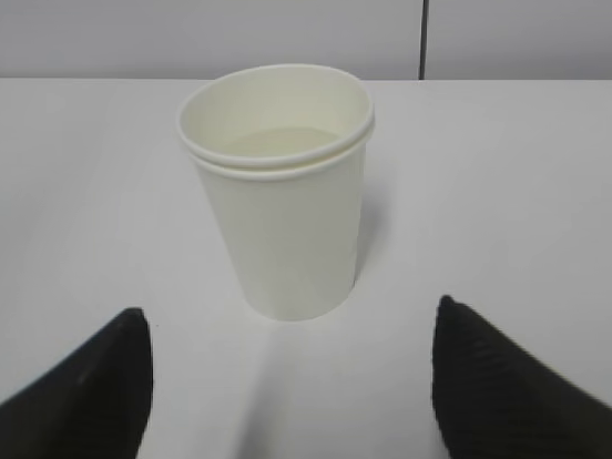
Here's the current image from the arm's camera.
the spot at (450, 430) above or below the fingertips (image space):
below
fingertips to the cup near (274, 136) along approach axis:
131 mm
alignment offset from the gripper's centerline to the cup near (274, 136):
5 mm left / 11 mm up
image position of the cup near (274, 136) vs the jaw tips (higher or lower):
higher
